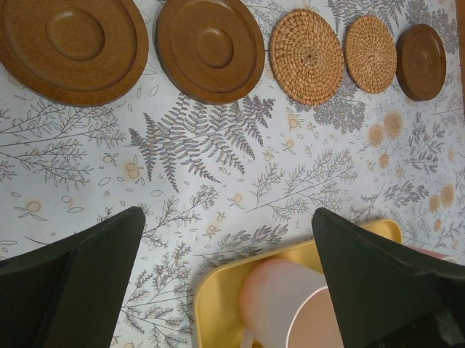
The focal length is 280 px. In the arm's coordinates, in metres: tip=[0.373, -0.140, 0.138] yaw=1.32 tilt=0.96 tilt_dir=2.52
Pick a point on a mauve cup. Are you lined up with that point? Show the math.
Mauve cup: pixel (286, 308)
Where the gripper would land if it went straight down: (166, 197)
Error right in the image ≈ 0.077 m
Error up in the image ≈ -0.087 m
Image right, in the arm's axes = (cos(yaw), sin(yaw)) = (cos(1.32), sin(1.32)) = (0.248, 0.969)
Image up, in the arm's axes = (-sin(yaw), cos(yaw)) = (-0.969, 0.248)
Move = error right × image right + error up × image up = 0.077 × (0.248, 0.969) + (-0.087) × (-0.969, 0.248) = (0.103, 0.053) m
Target = tip + move = (0.373, -0.140) + (0.103, 0.053) = (0.476, -0.087) m
Distance to move = √(0.103² + 0.053²) = 0.116 m
Lined up (within 0.02 m)? 0.116 ≥ 0.02, so no
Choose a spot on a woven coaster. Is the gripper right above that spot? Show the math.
Woven coaster: pixel (307, 58)
Where the gripper would land if it went straight down: (166, 197)
Error right in the image ≈ 0.157 m
Error up in the image ≈ 0.154 m
Image right, in the arm's axes = (cos(yaw), sin(yaw)) = (cos(1.32), sin(1.32)) = (0.248, 0.969)
Image up, in the arm's axes = (-sin(yaw), cos(yaw)) = (-0.969, 0.248)
Move = error right × image right + error up × image up = 0.157 × (0.248, 0.969) + 0.154 × (-0.969, 0.248) = (-0.110, 0.190) m
Target = tip + move = (0.373, -0.140) + (-0.110, 0.190) = (0.263, 0.050) m
Distance to move = √((-0.110)² + 0.190²) = 0.220 m
Lined up (within 0.02 m)? 0.220 ≥ 0.02, so no
